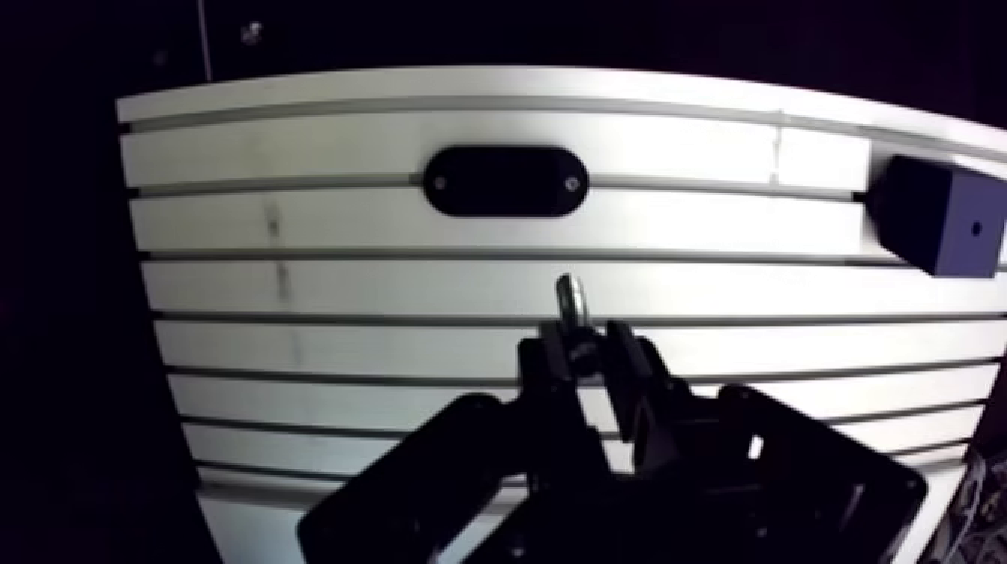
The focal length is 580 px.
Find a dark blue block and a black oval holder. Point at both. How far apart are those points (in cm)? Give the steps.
Dark blue block: pixel (940, 215), depth ≈ 29.4 cm
Black oval holder: pixel (505, 180), depth ≈ 35.1 cm
Offset across the image ≈ 29.5 cm
Depth offset = 35.1 - 29.4 = 5.7 cm
Total distance = √(offset across the image² + depth offset²) = √(29.5² + 5.7²) = 30.0 cm
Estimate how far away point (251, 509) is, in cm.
46.0
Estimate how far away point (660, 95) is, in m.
0.339
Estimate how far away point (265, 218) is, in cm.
37.6
